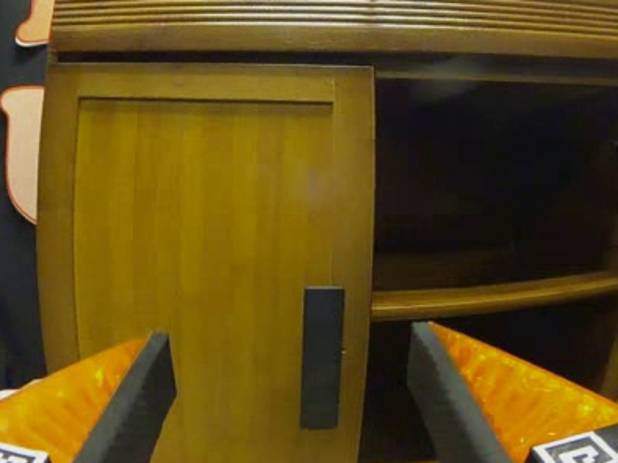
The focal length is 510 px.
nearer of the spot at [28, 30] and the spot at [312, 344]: the spot at [312, 344]
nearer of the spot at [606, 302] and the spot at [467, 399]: the spot at [467, 399]
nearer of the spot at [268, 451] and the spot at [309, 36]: the spot at [309, 36]
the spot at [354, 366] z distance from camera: 403 mm
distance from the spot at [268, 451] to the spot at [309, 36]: 412 mm
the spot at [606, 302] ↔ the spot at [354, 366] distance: 284 mm
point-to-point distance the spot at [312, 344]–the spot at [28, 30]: 862 mm
